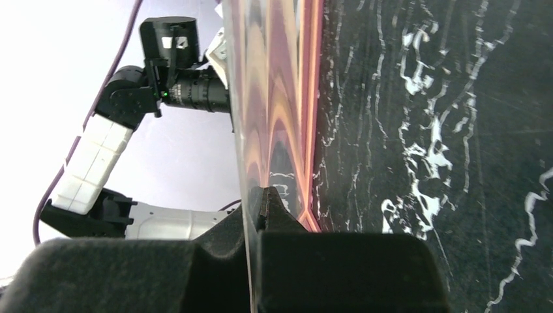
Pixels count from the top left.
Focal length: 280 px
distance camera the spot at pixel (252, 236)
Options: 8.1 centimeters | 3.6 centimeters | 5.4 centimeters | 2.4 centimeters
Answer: 8.1 centimeters
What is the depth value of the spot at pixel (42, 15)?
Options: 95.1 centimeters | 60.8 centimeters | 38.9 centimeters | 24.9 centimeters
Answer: 60.8 centimeters
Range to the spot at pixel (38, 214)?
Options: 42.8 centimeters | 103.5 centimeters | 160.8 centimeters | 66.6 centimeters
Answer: 42.8 centimeters
